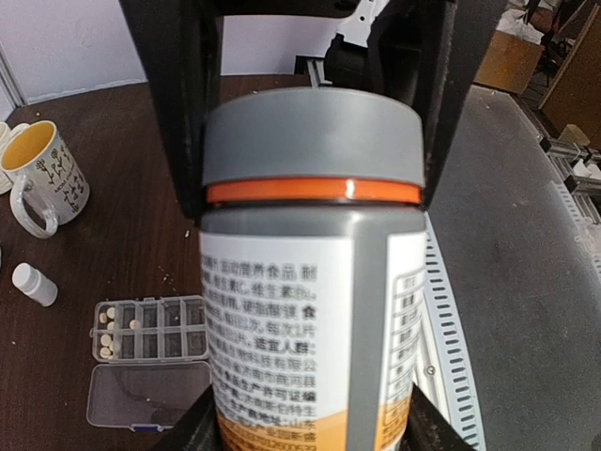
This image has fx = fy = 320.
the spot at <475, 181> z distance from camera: 18.1 in
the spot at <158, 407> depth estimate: 10.0 in
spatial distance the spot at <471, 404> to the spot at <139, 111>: 25.9 in
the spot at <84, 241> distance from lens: 13.3 in
